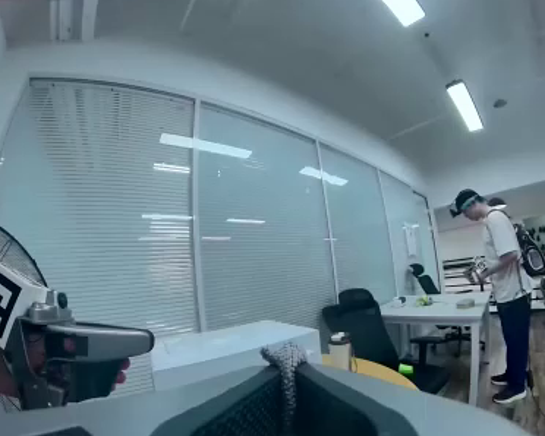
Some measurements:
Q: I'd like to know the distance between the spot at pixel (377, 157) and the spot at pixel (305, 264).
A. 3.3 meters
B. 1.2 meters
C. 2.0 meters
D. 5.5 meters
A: C.
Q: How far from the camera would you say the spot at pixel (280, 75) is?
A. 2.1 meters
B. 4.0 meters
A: A.
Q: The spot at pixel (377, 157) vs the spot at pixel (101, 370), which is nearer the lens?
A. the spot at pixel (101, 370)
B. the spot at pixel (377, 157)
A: A.
